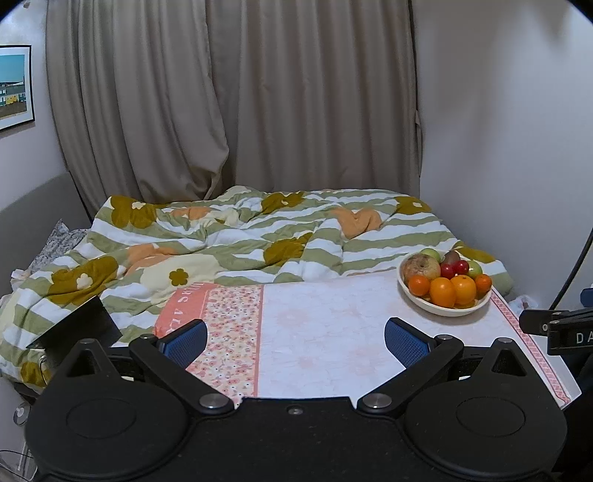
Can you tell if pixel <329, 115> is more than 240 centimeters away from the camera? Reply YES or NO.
NO

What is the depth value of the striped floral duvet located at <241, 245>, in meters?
About 1.023 meters.

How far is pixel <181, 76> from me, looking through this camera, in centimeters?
Looks like 109.7 centimeters.

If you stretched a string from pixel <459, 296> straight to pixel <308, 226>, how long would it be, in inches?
I'd say 29.7 inches.

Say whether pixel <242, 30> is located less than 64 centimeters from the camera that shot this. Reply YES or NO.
NO

